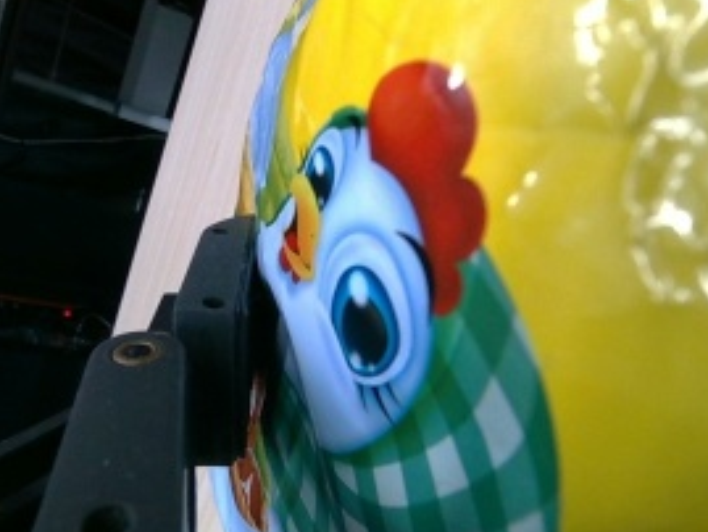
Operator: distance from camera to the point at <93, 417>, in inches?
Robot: 2.5 inches.
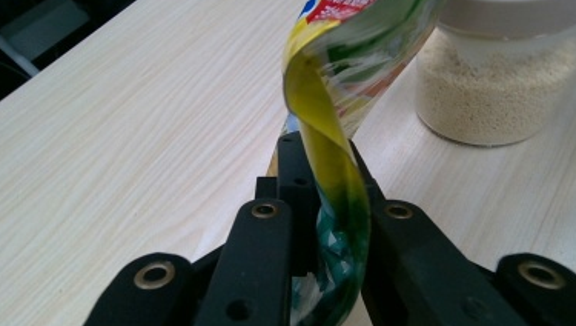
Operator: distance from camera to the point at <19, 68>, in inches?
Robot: 55.1 inches.
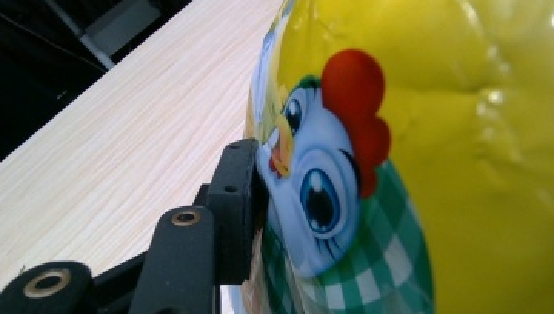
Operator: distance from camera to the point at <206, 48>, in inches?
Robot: 15.2 inches.
